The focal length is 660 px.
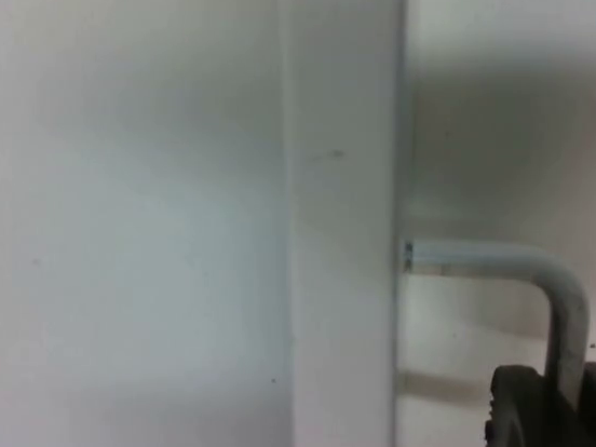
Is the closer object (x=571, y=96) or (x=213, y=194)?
(x=571, y=96)

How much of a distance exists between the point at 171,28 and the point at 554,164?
0.08m

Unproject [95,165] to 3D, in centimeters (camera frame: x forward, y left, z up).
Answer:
(15.1, 4.6, 1.3)

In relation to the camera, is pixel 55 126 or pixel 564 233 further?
pixel 55 126

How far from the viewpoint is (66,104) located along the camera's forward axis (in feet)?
0.49

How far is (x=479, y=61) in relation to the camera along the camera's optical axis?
12.0 centimetres

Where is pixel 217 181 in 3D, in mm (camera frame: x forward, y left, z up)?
(143, 17, 9)

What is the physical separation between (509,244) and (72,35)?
100 mm

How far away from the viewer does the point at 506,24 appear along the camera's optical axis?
117mm

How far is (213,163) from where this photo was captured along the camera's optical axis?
142 mm

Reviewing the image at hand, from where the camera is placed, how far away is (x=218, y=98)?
137mm

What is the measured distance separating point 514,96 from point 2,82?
11.1 centimetres

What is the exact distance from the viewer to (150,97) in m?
0.14

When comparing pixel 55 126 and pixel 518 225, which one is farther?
pixel 55 126

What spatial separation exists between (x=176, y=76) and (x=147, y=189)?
1.05 inches

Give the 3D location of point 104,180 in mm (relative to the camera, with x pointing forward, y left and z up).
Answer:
(151, 44, 10)

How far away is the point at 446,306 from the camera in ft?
0.44

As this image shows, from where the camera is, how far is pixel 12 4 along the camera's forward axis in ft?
0.48

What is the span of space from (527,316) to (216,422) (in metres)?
0.08

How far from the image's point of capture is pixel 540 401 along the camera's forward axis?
0.10 meters

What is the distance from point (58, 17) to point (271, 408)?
99 millimetres
